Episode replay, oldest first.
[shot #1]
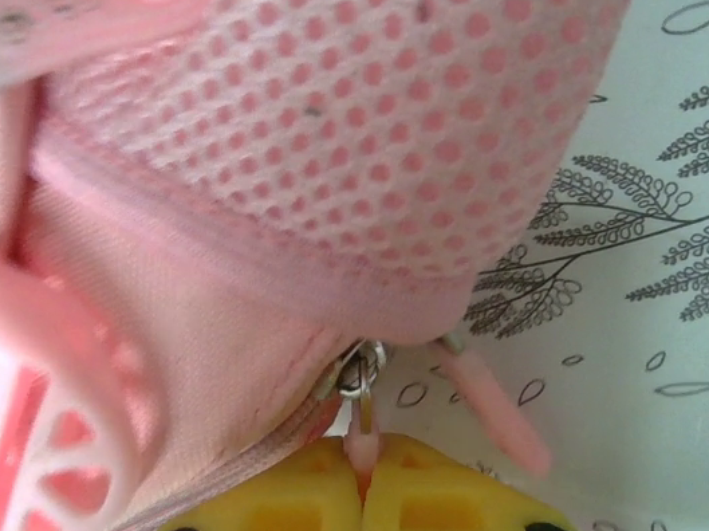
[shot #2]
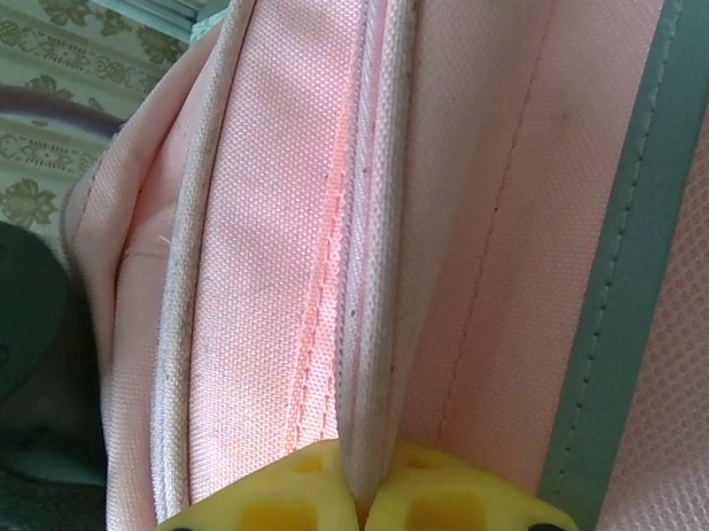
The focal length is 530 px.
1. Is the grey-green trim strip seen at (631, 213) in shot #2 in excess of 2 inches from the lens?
yes
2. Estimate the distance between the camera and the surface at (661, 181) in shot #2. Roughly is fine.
3 inches
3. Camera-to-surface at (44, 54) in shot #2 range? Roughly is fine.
27 inches
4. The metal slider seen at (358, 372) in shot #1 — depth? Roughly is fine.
3 inches
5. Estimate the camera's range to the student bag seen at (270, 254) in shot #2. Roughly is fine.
4 inches
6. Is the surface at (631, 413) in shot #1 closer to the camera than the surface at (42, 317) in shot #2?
yes
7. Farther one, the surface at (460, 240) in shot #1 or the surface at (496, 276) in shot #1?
the surface at (496, 276) in shot #1
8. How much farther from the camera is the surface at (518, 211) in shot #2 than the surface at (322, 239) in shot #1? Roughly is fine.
1 inch
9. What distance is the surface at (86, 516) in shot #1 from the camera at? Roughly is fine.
3 inches
